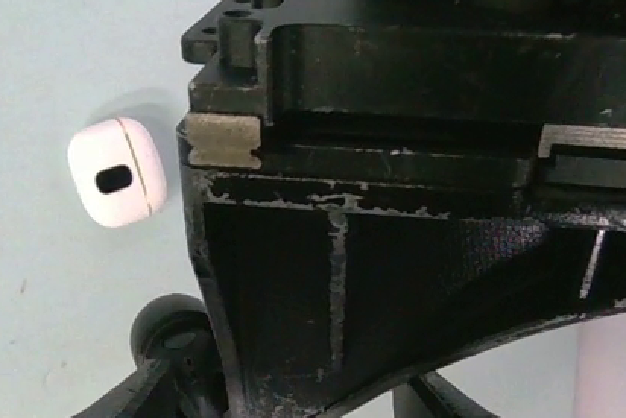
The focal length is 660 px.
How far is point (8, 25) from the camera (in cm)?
31.1
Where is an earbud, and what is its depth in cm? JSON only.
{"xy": [113, 157], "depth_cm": 32.9}
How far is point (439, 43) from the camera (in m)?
0.073
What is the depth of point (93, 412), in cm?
10.5
